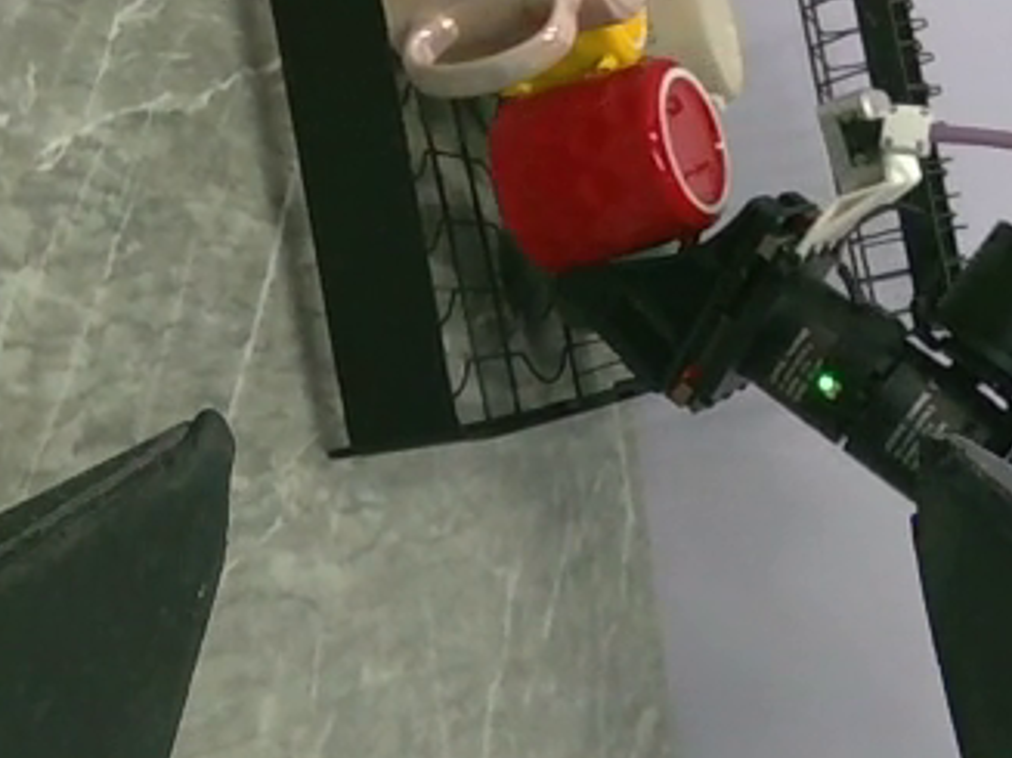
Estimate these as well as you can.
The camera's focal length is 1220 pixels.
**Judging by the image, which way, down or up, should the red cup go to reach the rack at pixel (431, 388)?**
down

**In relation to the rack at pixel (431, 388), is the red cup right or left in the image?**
right

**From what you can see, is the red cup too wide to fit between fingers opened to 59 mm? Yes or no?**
yes

